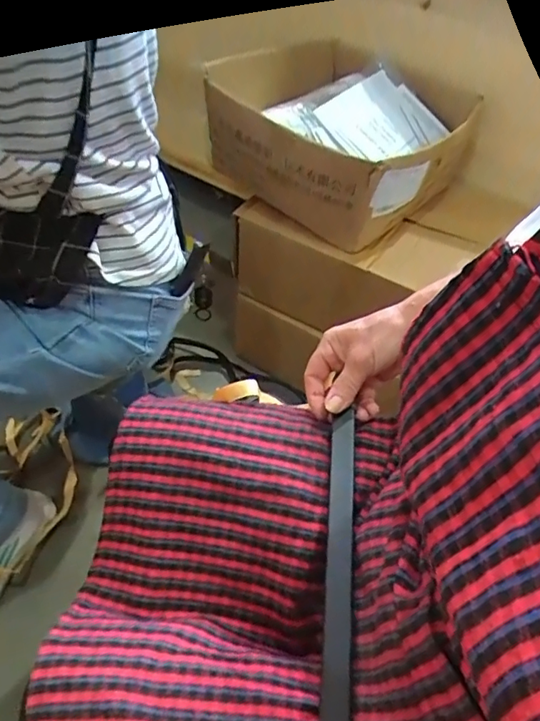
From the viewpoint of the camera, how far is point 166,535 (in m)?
0.43

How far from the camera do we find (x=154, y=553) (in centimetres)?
42.6

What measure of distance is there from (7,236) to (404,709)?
51.1cm

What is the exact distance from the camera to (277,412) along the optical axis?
1.597 ft

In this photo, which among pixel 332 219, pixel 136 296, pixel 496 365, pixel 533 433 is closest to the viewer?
pixel 533 433

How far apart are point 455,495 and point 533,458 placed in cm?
4.4

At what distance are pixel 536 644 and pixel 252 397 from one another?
0.34 metres

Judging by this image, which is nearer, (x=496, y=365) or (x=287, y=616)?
(x=496, y=365)

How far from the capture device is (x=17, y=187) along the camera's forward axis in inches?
18.20

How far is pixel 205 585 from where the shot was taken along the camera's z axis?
1.403 ft

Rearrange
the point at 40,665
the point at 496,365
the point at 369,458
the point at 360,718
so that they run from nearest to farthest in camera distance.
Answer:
the point at 496,365 < the point at 360,718 < the point at 40,665 < the point at 369,458

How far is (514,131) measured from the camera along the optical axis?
924mm

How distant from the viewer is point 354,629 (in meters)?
0.36

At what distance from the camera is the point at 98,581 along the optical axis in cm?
43.3

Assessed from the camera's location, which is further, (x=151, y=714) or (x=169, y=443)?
(x=169, y=443)

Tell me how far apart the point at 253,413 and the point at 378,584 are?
0.592 ft

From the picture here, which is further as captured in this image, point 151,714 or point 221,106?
point 221,106

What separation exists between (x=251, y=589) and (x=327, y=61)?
3.049 feet

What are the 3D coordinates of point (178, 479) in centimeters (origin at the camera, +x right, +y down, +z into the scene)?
(-7.5, 9.7, 43.7)

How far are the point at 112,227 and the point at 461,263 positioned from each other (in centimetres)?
58.0

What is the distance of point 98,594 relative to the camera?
42.6 centimetres

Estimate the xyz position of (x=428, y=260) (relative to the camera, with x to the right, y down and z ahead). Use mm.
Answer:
(252, -159, 855)

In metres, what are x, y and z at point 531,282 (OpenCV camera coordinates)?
(0.112, -0.033, 0.229)
